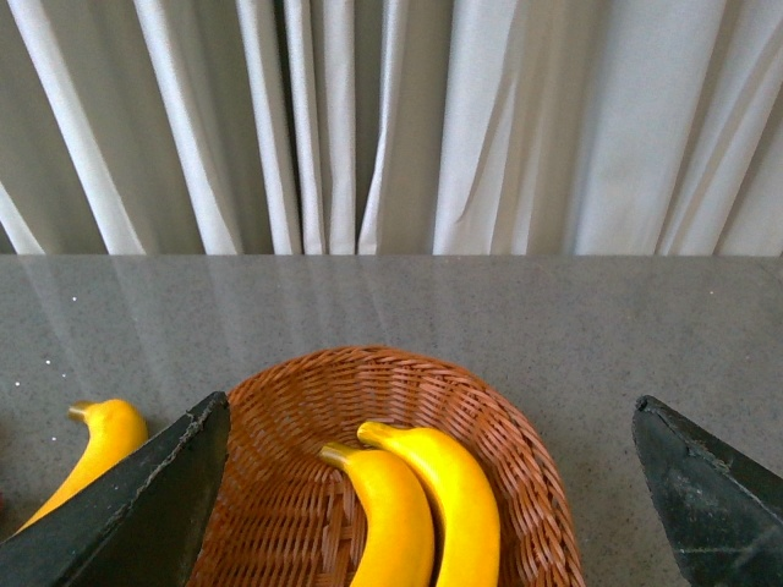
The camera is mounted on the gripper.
Question: Tell me whether the jaws would still fall short of the banana near 398,557 once pushed 20 centimeters along their axis. Write 1 for yes and 0 for no.
Answer: 0

Question: Is the wicker basket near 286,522 sitting left or right of the fingertips? Tell me briefly.
Answer: The answer is left.

Question: How much further along its pointing direction must the tool tip go to reach the level of the wicker basket? Tell me briefly.
Answer: Estimated 12.8 centimeters.

Question: Does the hand have to go higher or lower in its camera image to point at the banana near 398,557? Tell me briefly.
Answer: Head down to aim at the banana near 398,557.

